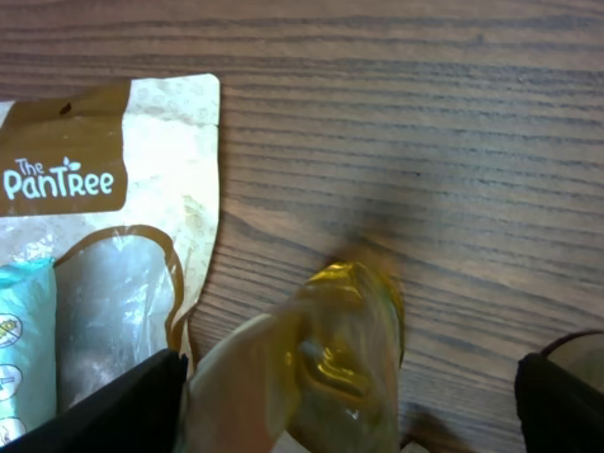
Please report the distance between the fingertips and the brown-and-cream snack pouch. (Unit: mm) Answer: 171
